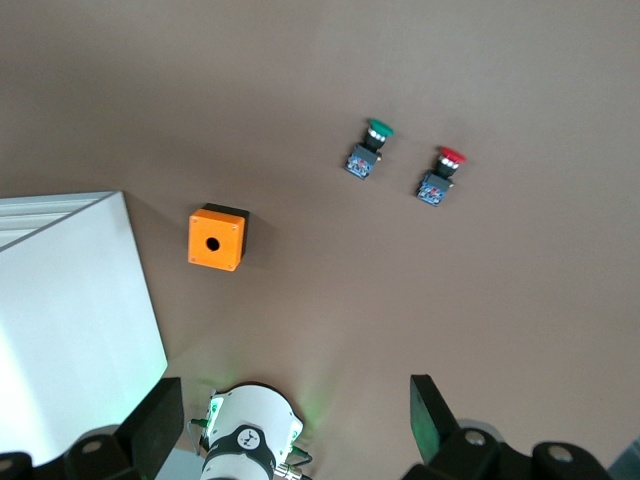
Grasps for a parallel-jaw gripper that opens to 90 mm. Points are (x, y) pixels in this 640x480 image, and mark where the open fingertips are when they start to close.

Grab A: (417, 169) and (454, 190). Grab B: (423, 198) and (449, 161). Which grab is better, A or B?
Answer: A

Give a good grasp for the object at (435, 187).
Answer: [[422, 165], [455, 185]]

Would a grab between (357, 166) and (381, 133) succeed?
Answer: No

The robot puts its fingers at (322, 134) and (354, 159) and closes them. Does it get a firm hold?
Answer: No

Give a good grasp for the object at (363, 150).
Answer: [[352, 137], [386, 160]]

